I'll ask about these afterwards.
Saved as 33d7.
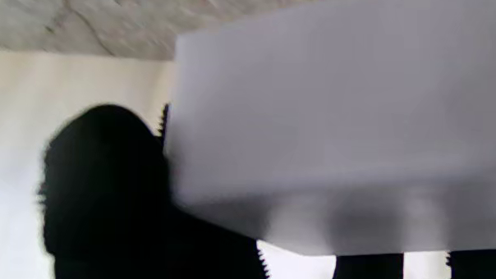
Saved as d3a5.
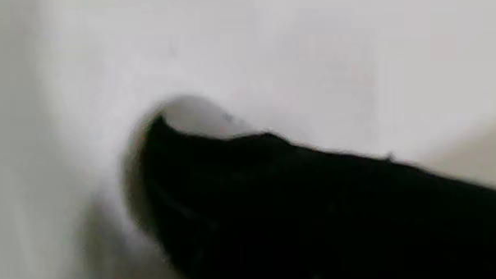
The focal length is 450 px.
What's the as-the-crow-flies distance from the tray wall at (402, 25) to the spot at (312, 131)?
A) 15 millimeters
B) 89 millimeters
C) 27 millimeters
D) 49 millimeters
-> D)
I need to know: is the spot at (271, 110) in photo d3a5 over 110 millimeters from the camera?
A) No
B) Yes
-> B)
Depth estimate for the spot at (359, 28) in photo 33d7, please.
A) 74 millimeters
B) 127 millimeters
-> A)
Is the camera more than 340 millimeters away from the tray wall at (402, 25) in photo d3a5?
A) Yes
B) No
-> B)
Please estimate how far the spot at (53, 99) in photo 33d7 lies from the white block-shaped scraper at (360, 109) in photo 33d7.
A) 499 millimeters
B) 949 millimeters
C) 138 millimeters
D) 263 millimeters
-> A)
